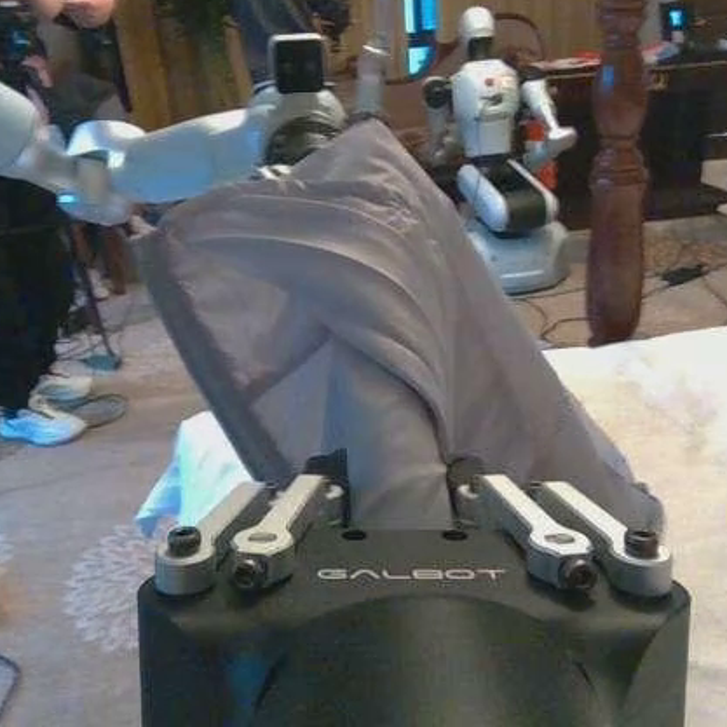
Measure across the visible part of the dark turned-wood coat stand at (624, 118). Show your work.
Real size ≈ 7.2 cm
Edges: (595, 117), (643, 119)
Size in pixels = √((643 − 595)² + (119 − 117)²) = 48 px
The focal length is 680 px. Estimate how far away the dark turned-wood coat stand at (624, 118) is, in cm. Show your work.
Depth = focal length × real size ÷ size in pixels = 680 × 7.2 ÷ 48 = 102.0 cm
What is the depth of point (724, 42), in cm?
338.5
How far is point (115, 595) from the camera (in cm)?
144.5
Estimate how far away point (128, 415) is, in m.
2.123
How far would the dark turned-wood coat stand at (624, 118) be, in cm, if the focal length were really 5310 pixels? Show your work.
Depth = focal length × real size ÷ size in pixels = 5310 × 7.2 ÷ 48 = 796.5 cm
